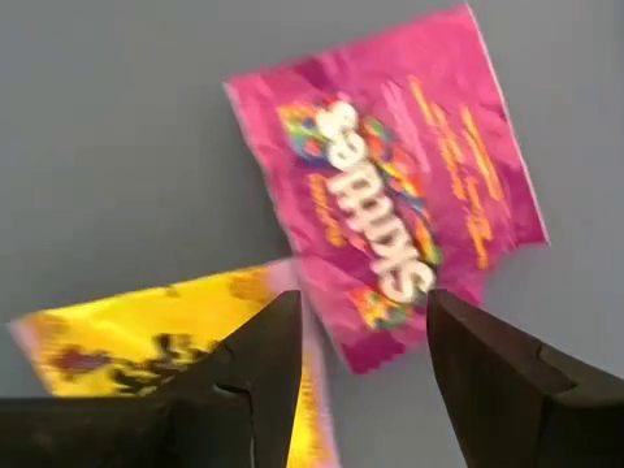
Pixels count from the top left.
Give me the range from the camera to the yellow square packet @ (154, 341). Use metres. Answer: 0.109 m
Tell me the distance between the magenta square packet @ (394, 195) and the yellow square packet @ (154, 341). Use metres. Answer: 0.074 m
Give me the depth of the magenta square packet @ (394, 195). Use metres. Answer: 0.115 m
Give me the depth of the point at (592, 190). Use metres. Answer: 0.127 m
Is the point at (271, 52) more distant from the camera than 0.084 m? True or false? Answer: true
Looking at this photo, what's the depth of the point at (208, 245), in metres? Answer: 0.121 m
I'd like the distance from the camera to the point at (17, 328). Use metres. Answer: 0.111 m
